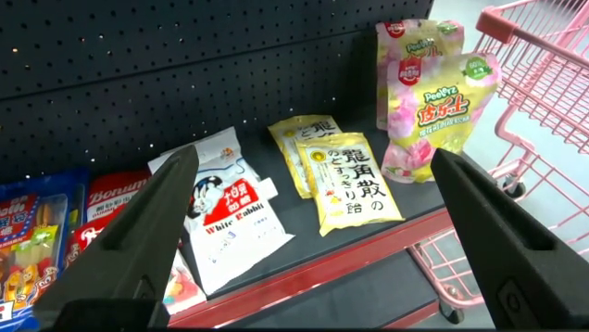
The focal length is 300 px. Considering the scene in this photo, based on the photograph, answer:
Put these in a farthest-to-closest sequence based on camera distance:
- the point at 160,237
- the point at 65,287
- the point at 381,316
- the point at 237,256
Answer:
the point at 381,316, the point at 237,256, the point at 160,237, the point at 65,287

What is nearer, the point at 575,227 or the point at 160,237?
the point at 160,237

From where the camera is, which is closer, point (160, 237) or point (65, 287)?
point (65, 287)

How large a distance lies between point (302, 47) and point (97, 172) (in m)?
0.41

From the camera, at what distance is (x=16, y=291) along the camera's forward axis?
354mm

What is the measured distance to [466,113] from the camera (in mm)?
458

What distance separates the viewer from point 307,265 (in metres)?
0.42

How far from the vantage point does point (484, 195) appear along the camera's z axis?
0.324 ft

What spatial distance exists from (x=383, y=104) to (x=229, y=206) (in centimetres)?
34.2

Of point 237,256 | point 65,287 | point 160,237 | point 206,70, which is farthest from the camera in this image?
point 206,70

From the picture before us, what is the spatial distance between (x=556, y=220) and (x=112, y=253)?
153.5cm

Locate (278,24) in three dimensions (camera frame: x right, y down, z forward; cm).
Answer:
(-2.5, -22.3, 48.3)

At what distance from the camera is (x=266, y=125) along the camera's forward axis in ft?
1.97

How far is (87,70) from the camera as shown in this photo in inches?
16.51

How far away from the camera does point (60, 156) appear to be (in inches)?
18.84

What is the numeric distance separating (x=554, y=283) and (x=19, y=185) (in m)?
0.62

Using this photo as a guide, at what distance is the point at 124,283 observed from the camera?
0.07 meters

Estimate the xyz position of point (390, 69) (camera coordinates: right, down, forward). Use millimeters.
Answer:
(134, -134, 424)

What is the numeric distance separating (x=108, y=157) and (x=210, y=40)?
262mm

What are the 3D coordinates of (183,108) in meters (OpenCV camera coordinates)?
(-0.186, -0.095, 0.511)

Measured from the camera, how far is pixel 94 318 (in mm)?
60

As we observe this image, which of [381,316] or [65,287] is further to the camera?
[381,316]

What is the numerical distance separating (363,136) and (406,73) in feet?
0.52
